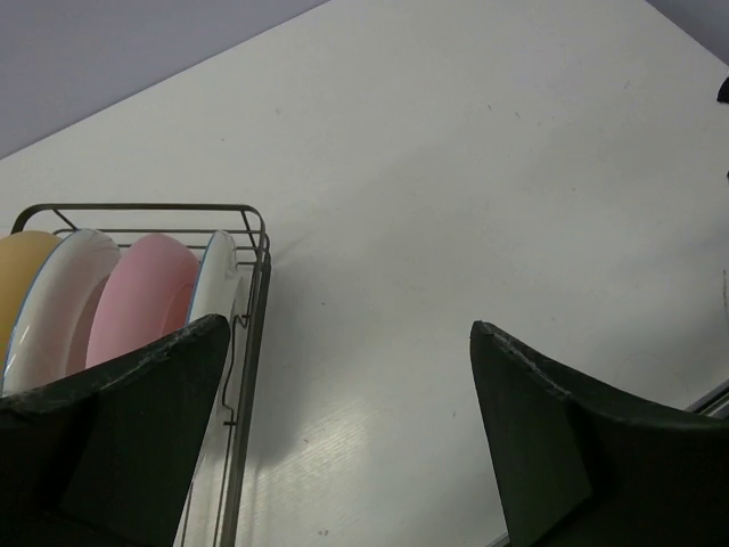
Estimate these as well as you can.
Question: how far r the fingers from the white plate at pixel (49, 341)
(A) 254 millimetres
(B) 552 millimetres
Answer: A

